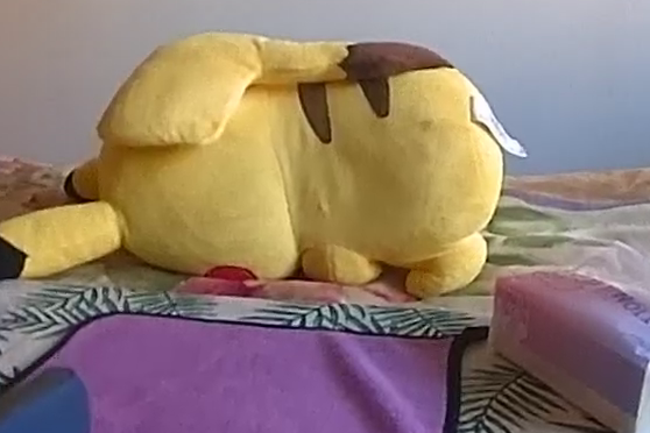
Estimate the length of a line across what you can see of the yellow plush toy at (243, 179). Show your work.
True size ≈ 20.6 cm
Edges: (240, 268), (250, 36)
Size in pixels = √((250 − 240)² + (268 − 36)²) = 232 px
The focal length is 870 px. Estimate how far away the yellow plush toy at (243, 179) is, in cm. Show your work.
Distance = focal length × true size / size in pixels = 870 × 20.6 / 232 = 77.2 cm
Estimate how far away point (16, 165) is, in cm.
106.5
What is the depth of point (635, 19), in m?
1.620
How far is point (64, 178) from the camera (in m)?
1.026
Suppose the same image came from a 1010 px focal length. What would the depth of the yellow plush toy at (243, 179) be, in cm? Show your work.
Distance = focal length × true size / size in pixels = 1010 × 20.6 / 232 = 89.7 cm
